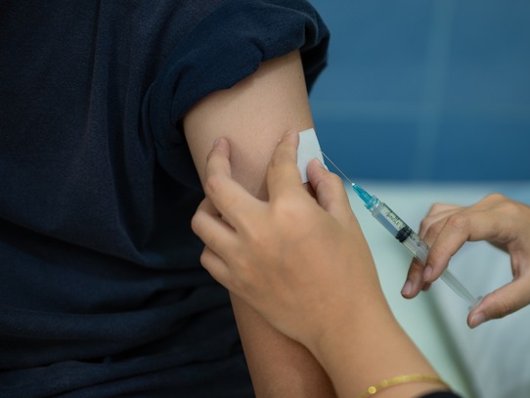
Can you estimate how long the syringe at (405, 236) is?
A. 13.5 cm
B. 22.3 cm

A. 13.5 cm

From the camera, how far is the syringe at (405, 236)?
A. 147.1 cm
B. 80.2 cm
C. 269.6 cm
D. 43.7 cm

B. 80.2 cm

